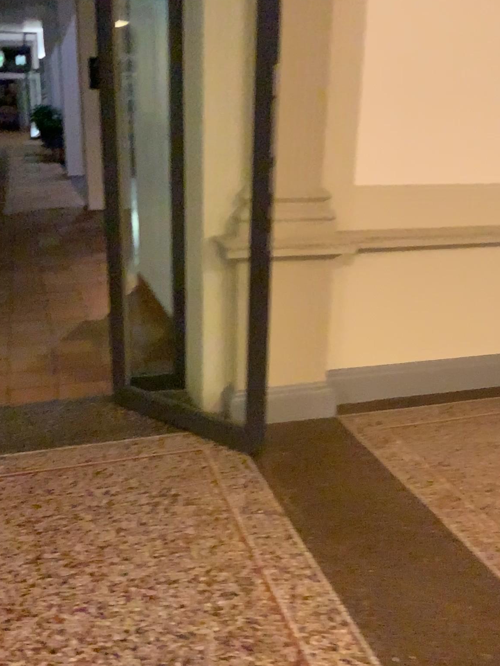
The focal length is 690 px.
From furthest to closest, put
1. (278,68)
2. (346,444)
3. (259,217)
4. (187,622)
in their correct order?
(346,444), (278,68), (259,217), (187,622)

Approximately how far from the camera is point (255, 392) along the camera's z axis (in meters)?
2.92

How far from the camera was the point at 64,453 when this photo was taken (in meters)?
2.95

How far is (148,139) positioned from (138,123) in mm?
159

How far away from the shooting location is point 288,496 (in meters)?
2.70

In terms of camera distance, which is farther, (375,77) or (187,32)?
(375,77)

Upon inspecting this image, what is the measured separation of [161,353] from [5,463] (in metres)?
1.44

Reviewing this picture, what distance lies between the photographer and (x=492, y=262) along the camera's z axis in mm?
3698

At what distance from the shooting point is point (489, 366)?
12.6 feet

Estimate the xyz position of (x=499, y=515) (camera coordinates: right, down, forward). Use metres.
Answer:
(0.94, 0.69, 2.60)

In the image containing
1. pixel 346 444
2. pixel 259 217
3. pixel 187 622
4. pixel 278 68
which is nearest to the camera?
pixel 187 622

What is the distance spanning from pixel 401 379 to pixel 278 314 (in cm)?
88

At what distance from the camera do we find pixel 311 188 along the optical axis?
3.19 m

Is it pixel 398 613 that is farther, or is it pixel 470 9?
pixel 470 9

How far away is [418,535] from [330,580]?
42cm

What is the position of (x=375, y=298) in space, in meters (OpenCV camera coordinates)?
(0.64, -0.18, 3.54)

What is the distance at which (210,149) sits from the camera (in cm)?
301

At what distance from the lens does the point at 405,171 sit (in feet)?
11.1

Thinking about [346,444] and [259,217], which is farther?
[346,444]

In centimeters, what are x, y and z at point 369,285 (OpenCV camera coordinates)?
(60, -24, 350)

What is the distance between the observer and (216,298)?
315 centimetres

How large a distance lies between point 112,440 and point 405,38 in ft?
7.37

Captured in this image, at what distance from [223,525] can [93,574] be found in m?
0.50
